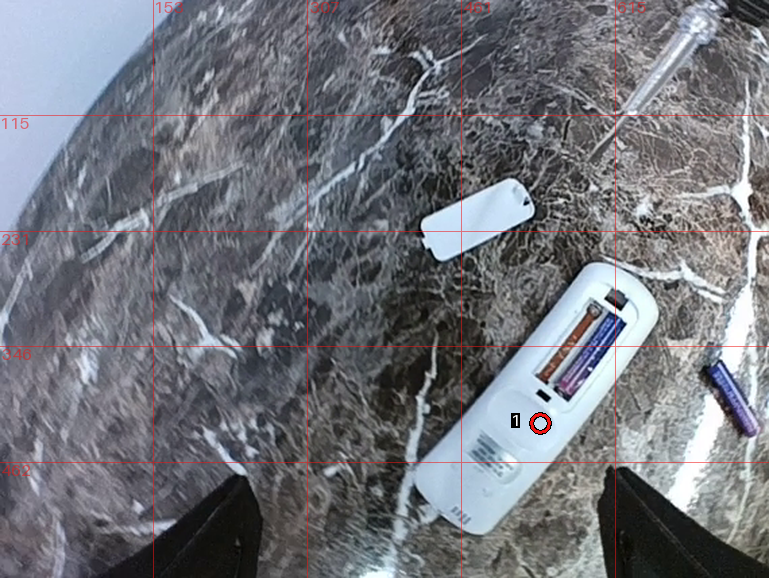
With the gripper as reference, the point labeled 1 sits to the right.
